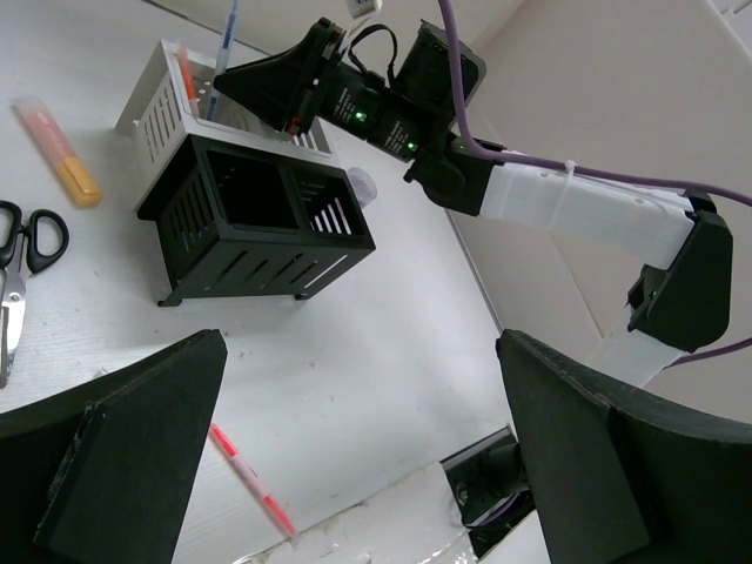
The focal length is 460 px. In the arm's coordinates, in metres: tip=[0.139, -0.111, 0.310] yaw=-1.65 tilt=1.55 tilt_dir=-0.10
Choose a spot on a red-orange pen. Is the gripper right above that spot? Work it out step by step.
Red-orange pen: at (228, 449)
Spot straight below the gripper: (96, 504)
Error right in the picture ≈ 0.092 m
Error up in the picture ≈ 0.059 m
Picture right, in the arm's axes = (cos(yaw), sin(yaw)) = (cos(-1.65), sin(-1.65)) = (-0.079, -0.997)
Picture up, in the arm's axes = (-sin(yaw), cos(yaw)) = (0.997, -0.079)
Move = error right × picture right + error up × picture up = 0.092 × (-0.079, -0.997) + 0.059 × (0.997, -0.079) = (0.052, -0.096) m
Target = tip + move = (0.139, -0.111) + (0.052, -0.096) = (0.191, -0.207) m
Length of the move = √(0.052² + (-0.096)²) = 0.109 m
Lined up (within 0.02 m)? 0.109 ≥ 0.02, so no
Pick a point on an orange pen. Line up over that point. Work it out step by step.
Orange pen: at (82, 188)
Spot straight below the gripper: (96, 504)
Error right in the picture ≈ -0.104 m
Error up in the picture ≈ 0.253 m
Picture right, in the arm's axes = (cos(yaw), sin(yaw)) = (cos(-1.65), sin(-1.65)) = (-0.079, -0.997)
Picture up, in the arm's axes = (-sin(yaw), cos(yaw)) = (0.997, -0.079)
Move = error right × picture right + error up × picture up = -0.104 × (-0.079, -0.997) + 0.253 × (0.997, -0.079) = (0.260, 0.084) m
Target = tip + move = (0.139, -0.111) + (0.260, 0.084) = (0.399, -0.027) m
Length of the move = √(0.260² + 0.084²) = 0.273 m
Already lined up (within 0.02 m)? 0.273 ≥ 0.02, so no
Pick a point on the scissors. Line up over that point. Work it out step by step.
Scissors: at (21, 234)
Spot straight below the gripper: (96, 504)
Error right in the picture ≈ -0.125 m
Error up in the picture ≈ 0.189 m
Picture right, in the arm's axes = (cos(yaw), sin(yaw)) = (cos(-1.65), sin(-1.65)) = (-0.079, -0.997)
Picture up, in the arm's axes = (-sin(yaw), cos(yaw)) = (0.997, -0.079)
Move = error right × picture right + error up × picture up = -0.125 × (-0.079, -0.997) + 0.189 × (0.997, -0.079) = (0.198, 0.110) m
Target = tip + move = (0.139, -0.111) + (0.198, 0.110) = (0.337, -0.001) m
Length of the move = √(0.198² + 0.110²) = 0.227 m
Already lined up (within 0.02 m)? 0.227 ≥ 0.02, so no
